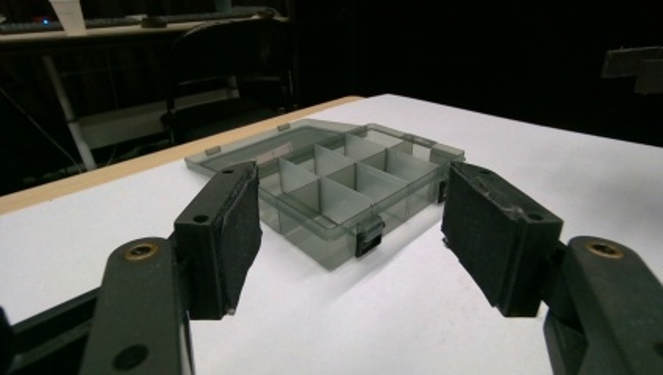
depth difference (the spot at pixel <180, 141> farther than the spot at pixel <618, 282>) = 1.040 m.
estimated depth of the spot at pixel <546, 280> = 0.075 m.
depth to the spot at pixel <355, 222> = 0.254 m.
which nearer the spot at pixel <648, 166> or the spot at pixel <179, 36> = The spot at pixel <648, 166>.
